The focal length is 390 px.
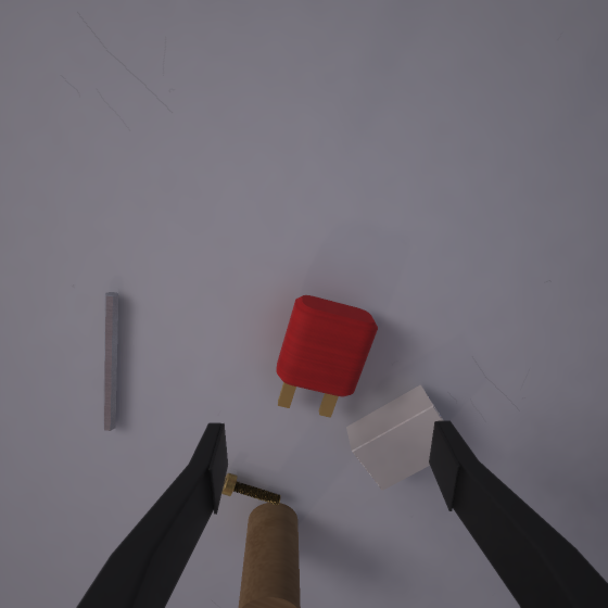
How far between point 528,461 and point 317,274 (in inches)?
6.80

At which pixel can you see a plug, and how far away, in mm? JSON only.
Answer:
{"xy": [324, 350], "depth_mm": 177}

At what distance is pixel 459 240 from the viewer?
187 millimetres

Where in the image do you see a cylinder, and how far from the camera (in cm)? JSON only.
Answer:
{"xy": [270, 559], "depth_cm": 20.1}

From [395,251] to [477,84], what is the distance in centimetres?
7.7

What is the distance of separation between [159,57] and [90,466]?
8.33 inches

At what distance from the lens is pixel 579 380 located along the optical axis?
21.6cm

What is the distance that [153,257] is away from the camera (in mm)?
184

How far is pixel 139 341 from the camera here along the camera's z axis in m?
0.20

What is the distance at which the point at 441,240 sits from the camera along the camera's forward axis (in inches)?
7.35

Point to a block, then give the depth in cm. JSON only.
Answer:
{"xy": [395, 438], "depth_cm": 19.8}

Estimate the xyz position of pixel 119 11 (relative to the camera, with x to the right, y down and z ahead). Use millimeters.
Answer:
(-72, -114, 152)

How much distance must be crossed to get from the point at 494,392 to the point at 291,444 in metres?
0.12

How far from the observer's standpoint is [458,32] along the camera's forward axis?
0.16 metres

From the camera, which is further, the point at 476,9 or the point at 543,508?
the point at 543,508

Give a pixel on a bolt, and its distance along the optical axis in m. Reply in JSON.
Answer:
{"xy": [249, 490], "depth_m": 0.223}

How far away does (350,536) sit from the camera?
247 mm

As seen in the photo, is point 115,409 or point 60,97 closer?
point 60,97

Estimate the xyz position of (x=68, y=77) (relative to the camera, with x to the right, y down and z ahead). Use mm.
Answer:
(-95, -92, 159)

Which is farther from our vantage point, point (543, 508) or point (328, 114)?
point (543, 508)

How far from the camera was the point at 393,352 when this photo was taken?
20.5cm
